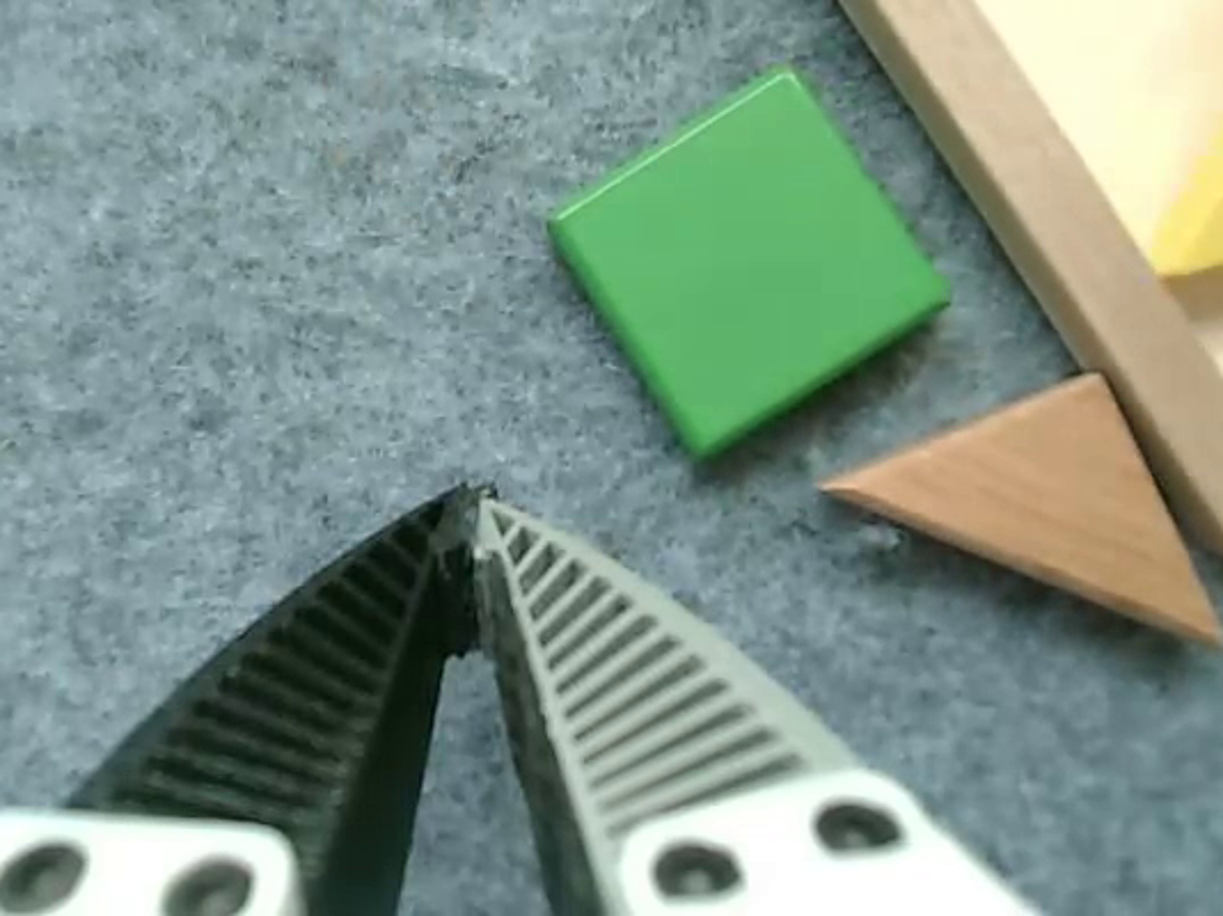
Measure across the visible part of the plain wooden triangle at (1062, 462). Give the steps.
Actual size ≈ 2.4 cm
Opposite edges: (1019, 570), (1097, 377)
Size in the image = √((1097 - 1019)² + (570 - 377)²) = 208 px
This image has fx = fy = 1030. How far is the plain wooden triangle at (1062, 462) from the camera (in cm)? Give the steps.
Depth = focal length × actual size / size in the image = 1030 × 2.4 / 208 = 11.9 cm
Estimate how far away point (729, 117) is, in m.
0.124
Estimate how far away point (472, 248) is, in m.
0.135
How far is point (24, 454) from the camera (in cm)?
14.0
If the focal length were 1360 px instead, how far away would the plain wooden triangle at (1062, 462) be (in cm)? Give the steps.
Depth = focal length × actual size / size in the image = 1360 × 2.4 / 208 = 15.7 cm
